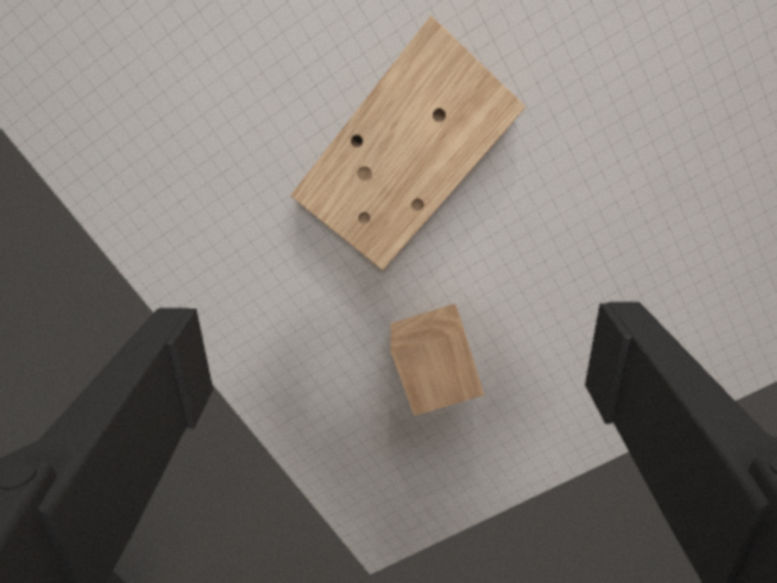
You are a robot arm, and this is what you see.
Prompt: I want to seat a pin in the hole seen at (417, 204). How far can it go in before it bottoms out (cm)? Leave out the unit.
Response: 0.9

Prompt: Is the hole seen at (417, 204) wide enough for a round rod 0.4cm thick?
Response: yes

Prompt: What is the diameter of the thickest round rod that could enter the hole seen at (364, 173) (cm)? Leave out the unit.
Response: 0.8

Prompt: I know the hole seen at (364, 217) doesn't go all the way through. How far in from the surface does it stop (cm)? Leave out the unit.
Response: 0.9

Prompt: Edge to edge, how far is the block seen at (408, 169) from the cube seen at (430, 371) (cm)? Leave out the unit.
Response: 4.4

